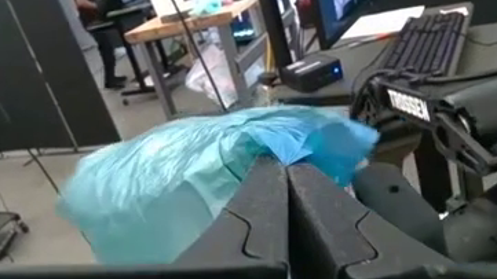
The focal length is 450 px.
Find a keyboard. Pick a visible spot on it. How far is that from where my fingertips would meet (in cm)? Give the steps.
Where the fingertips would meet: at (289, 176), depth ≈ 11.0 cm
Keyboard: at (420, 52), depth ≈ 110.9 cm
Forward = object depth - fingertip depth = 110.9 - 11.0 = 99.9 cm
Right of the fingertips ≈ 41.9 cm
Down from the fingertips ≈ -13.2 cm
Total distance = √(forward² + right² + down²) = √(99.9² + 41.9² + (-13.2)²) = 109.1 cm
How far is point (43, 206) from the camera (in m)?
3.296
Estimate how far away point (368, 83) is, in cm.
53.0
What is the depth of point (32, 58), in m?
3.532
